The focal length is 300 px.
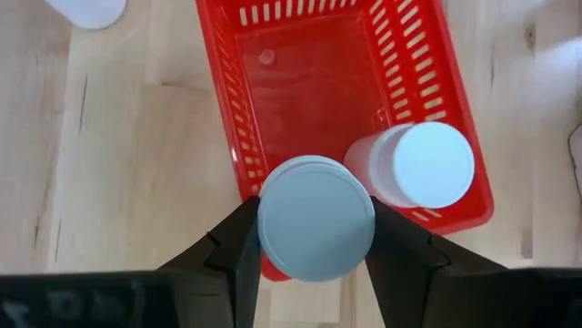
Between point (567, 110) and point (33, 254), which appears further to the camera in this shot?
point (567, 110)

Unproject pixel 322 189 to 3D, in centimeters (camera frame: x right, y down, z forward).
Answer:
(1.0, 0.8, 8.7)

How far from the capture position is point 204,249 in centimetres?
6.7

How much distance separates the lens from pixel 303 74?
0.625 ft

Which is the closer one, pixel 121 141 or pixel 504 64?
pixel 121 141

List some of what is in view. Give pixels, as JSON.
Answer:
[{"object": "red square plastic basket", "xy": [231, 137]}]

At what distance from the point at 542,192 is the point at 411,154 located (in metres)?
0.150

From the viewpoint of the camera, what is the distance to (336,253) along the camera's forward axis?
8.7cm

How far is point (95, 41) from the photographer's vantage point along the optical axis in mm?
183

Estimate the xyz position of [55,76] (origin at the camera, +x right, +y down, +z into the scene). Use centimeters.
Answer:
(-14.4, -5.3, 18.0)

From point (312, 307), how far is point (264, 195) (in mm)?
129

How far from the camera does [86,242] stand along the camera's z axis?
17.6 cm

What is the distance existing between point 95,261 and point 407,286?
7.12 inches

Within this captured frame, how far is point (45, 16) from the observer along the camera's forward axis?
0.594 feet

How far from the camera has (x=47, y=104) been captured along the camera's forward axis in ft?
0.585

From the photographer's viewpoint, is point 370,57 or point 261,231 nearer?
point 261,231

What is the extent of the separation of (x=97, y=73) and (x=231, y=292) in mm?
180

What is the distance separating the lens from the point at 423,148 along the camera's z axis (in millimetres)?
120
